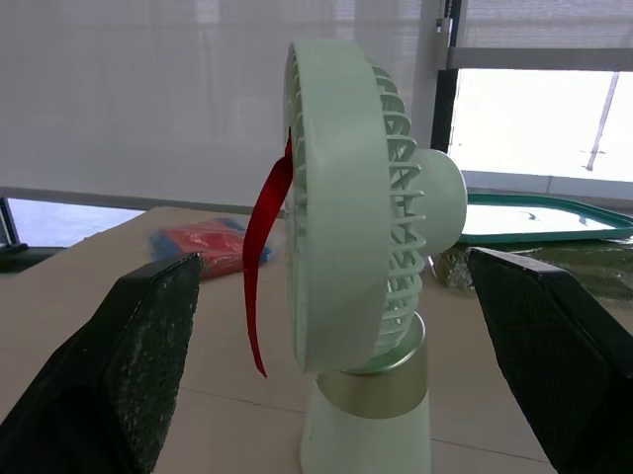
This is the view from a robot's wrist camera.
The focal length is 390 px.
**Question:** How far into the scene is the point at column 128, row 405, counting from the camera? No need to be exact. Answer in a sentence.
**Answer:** Relative to the camera, the point at column 128, row 405 sits at a depth of 62 mm.

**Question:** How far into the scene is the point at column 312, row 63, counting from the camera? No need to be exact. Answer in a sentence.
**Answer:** Relative to the camera, the point at column 312, row 63 sits at a depth of 116 mm.

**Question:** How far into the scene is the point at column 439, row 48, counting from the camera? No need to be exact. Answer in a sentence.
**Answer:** Relative to the camera, the point at column 439, row 48 sits at a depth of 616 mm.

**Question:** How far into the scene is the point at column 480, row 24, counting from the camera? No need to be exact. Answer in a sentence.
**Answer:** Relative to the camera, the point at column 480, row 24 sits at a depth of 598 mm.

